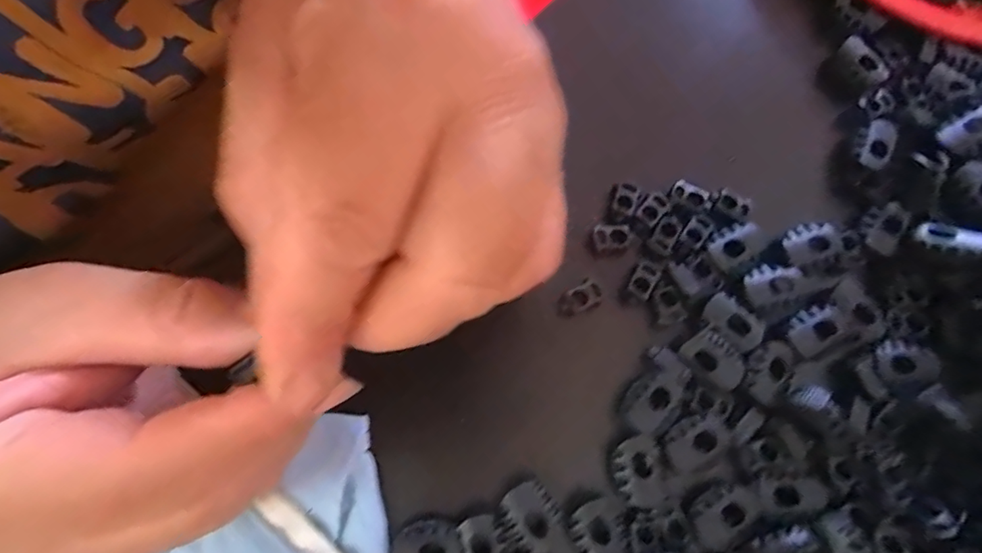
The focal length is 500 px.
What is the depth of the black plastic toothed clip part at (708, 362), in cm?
16.8
